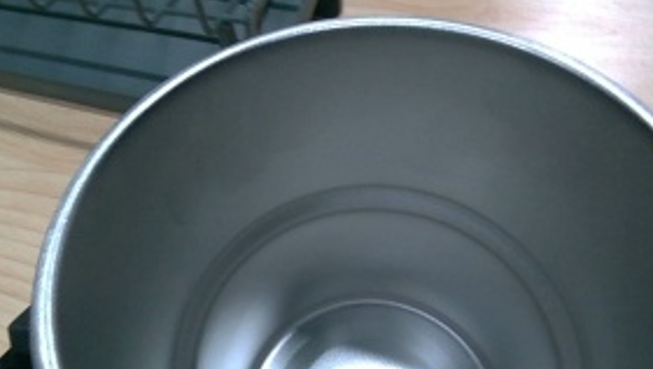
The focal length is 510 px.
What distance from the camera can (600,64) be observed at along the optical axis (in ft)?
0.759

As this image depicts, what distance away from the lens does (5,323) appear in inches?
6.79

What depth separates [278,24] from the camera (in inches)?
8.70

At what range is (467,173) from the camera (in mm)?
82

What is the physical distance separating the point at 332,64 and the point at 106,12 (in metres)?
0.202

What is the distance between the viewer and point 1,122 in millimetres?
239

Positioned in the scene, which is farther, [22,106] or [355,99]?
[22,106]

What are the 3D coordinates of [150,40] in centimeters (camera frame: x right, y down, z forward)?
(-7.9, -6.4, 22.9)

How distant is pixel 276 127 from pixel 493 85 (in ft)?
0.105

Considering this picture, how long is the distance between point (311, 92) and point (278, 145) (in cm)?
1.0

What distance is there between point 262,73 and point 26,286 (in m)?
0.158

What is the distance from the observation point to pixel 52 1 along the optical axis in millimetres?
242

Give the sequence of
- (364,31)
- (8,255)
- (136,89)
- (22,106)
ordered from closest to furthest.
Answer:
(364,31) → (8,255) → (136,89) → (22,106)

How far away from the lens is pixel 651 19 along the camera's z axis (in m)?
0.248

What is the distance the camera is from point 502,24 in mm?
255

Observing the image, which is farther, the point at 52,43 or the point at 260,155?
the point at 52,43

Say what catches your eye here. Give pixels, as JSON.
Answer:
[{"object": "shiny metal cup", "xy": [399, 293]}]

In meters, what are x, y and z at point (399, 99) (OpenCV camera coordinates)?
(0.011, -0.013, 0.077)
